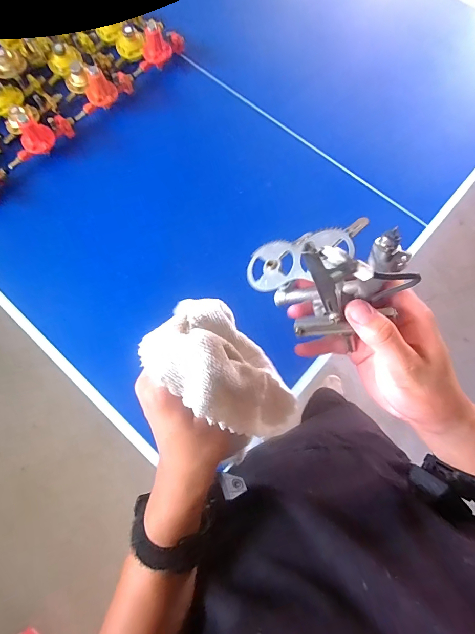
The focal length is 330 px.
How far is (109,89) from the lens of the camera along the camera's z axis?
2.606 feet

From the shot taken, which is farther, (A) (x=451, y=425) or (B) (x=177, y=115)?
(B) (x=177, y=115)

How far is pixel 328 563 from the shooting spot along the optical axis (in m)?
0.23

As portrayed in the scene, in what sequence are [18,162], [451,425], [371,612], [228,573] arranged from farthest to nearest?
[18,162] > [228,573] > [451,425] > [371,612]

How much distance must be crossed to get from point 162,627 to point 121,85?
3.371ft

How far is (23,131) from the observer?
730 mm

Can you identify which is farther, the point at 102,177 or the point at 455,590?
the point at 102,177

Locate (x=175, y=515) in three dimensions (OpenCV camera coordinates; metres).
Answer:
(-0.049, 0.159, 0.266)

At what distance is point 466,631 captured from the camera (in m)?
0.16

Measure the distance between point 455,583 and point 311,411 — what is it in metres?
0.68

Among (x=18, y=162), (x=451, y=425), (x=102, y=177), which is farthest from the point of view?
(x=102, y=177)

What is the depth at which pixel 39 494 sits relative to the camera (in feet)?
4.52

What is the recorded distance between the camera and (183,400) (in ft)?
0.80

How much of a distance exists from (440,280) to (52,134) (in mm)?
1615

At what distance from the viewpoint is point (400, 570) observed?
0.661 ft

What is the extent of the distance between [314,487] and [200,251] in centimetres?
87.1

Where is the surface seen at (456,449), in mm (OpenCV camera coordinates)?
(175, 106, 266)

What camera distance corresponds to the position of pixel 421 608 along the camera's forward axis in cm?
17.7

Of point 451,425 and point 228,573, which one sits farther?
point 228,573

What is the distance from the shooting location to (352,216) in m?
0.86

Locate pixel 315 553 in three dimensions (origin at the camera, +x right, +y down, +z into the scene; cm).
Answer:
(5.6, 17.1, 24.0)

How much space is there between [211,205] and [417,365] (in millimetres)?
897

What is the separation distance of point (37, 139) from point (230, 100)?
0.48 metres
